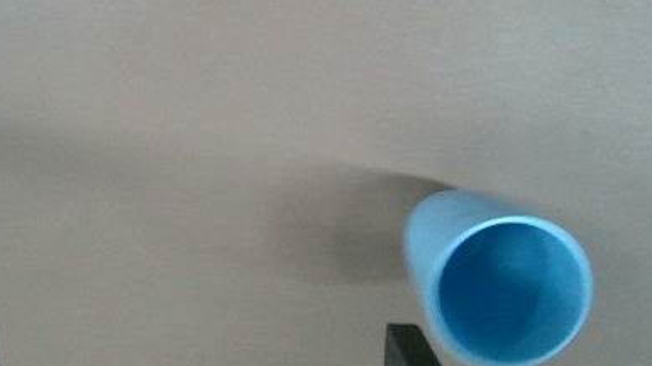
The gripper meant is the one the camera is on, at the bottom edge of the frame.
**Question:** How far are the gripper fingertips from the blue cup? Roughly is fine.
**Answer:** About 27 cm

